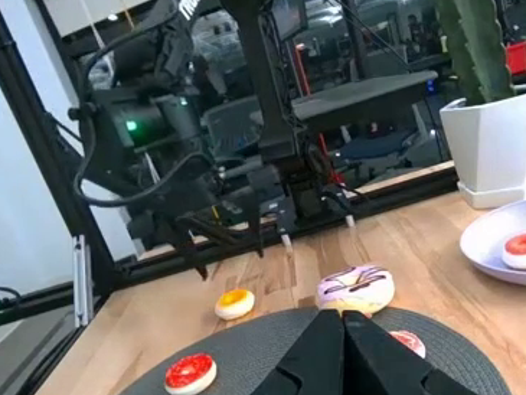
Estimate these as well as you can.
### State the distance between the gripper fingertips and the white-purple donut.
about 36.6 cm

